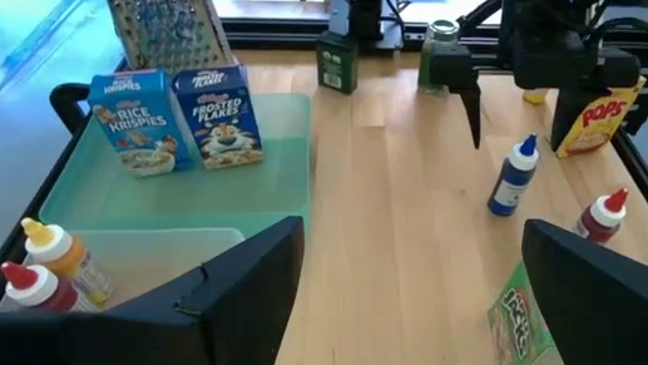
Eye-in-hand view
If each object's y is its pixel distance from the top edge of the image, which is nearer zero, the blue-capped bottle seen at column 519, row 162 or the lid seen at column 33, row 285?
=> the blue-capped bottle
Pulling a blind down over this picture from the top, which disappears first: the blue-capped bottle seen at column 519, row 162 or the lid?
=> the blue-capped bottle
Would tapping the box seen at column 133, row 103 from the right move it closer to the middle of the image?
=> no
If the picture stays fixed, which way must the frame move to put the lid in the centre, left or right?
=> left
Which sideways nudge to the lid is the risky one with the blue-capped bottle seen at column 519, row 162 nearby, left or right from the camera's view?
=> right
